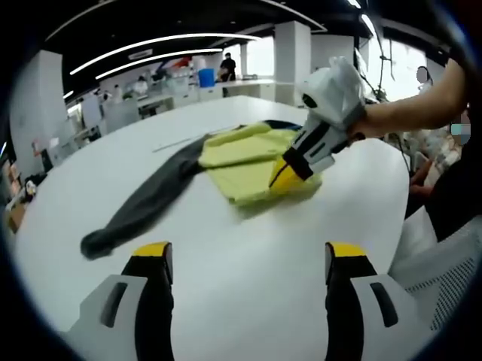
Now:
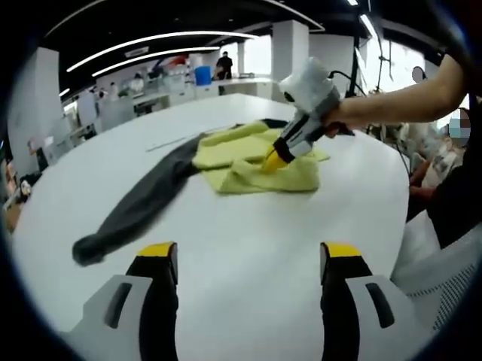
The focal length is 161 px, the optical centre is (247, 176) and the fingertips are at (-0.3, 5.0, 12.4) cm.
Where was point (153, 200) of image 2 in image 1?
[160, 198]
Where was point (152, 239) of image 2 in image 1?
[156, 235]
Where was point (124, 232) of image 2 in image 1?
[132, 227]
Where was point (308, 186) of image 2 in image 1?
[311, 187]
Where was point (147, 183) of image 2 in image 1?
[154, 182]
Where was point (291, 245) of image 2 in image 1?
[295, 242]
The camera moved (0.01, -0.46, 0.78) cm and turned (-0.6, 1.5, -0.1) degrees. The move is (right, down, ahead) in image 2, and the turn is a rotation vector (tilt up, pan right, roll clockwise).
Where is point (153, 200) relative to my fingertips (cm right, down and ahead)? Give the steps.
In image 1: (160, 198)
Lens distortion: too large to triangulate
Estimated depth ~ 23.5 cm
Right of the camera ~ -15.8 cm
Down from the camera ~ 4.0 cm
Offset = (right, down, depth) - fingertips = (-15.8, 4.0, 23.5) - (-0.3, 5.0, 12.4) = (-15.5, -1.0, 11.1) cm
Between the fingers? no
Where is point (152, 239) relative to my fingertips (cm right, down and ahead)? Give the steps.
In image 1: (156, 235)
Lens distortion: too large to triangulate
Estimated depth ~ 18.3 cm
Right of the camera ~ -13.2 cm
Down from the camera ~ 8.8 cm
Offset = (right, down, depth) - fingertips = (-13.2, 8.8, 18.3) - (-0.3, 5.0, 12.4) = (-12.9, 3.8, 5.9) cm
Between the fingers? no
